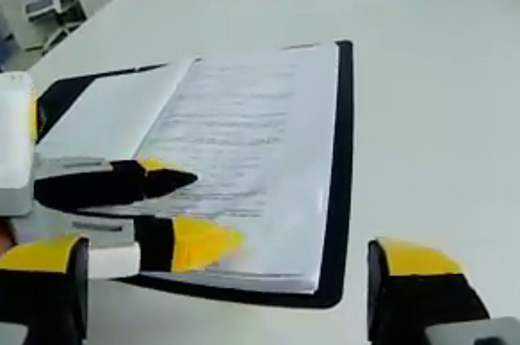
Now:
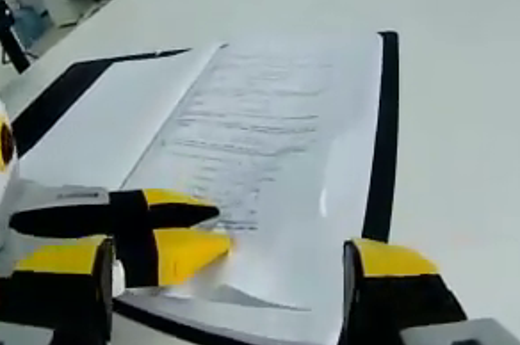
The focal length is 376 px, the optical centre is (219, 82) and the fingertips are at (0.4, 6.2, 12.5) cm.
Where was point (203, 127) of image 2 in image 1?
[187, 126]
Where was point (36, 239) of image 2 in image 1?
[53, 212]
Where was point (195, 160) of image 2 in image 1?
[181, 153]
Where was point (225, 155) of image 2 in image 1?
[208, 147]
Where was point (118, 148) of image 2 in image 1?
[112, 148]
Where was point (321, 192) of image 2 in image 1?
[291, 177]
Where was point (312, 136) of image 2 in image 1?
[284, 129]
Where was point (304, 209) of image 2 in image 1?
[279, 189]
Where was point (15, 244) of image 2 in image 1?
[38, 213]
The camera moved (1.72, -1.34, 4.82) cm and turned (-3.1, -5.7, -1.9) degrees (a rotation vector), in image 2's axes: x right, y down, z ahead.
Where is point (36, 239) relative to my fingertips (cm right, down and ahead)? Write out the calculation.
In image 1: (53, 212)
Lens distortion: too large to triangulate
Estimated depth ≈ 17.6 cm
Right of the camera ≈ -10.0 cm
Down from the camera ≈ 8.6 cm
From the fingertips = (right, down, depth) - fingertips = (-10.0, 8.6, 17.6) - (0.4, 6.2, 12.5) = (-10.4, 2.4, 5.1) cm
Would the fingertips close on that exact spot? no
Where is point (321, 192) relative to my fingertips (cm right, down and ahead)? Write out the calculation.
In image 1: (291, 177)
Lens distortion: too large to triangulate
Estimated depth ≈ 21.7 cm
Right of the camera ≈ 6.2 cm
Down from the camera ≈ 6.8 cm
From the fingertips = (right, down, depth) - fingertips = (6.2, 6.8, 21.7) - (0.4, 6.2, 12.5) = (5.8, 0.6, 9.2) cm
Would the fingertips close on that exact spot? no
